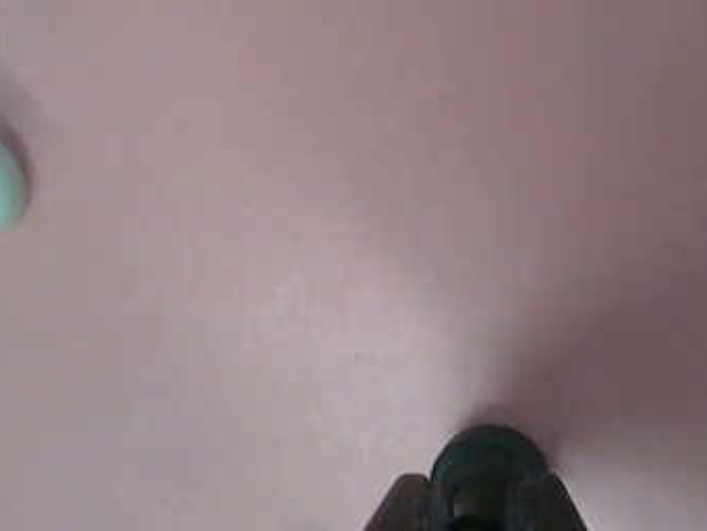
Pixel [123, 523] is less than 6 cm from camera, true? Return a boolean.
False

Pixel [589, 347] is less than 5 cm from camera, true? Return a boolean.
False

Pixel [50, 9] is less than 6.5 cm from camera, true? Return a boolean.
False

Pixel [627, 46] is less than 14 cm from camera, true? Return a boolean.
True

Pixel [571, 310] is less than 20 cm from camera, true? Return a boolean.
True

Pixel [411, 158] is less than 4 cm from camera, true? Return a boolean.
False

